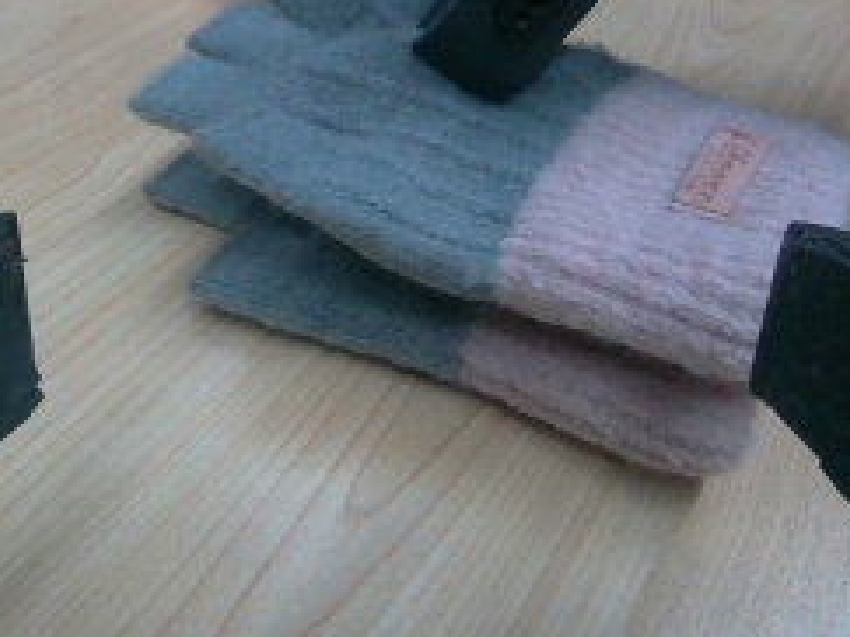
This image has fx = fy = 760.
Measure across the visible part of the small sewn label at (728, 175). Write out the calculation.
Real span ≈ 1.0 cm
Edges: (700, 158), (747, 188)
Span in pixels = √((747 - 700)² + (188 - 158)²) = 56 px
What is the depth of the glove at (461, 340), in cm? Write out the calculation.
Real span ≈ 11.6 cm
Edges: (226, 241), (738, 458)
Span in pixels = √((738 - 226)² + (458 - 241)²) = 556 px
Distance from the camera = focal length × real span / span in pixels = 760 × 11.6 / 556 = 15.9 cm
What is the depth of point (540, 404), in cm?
14.7
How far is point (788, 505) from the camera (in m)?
0.135
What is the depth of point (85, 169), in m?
0.230
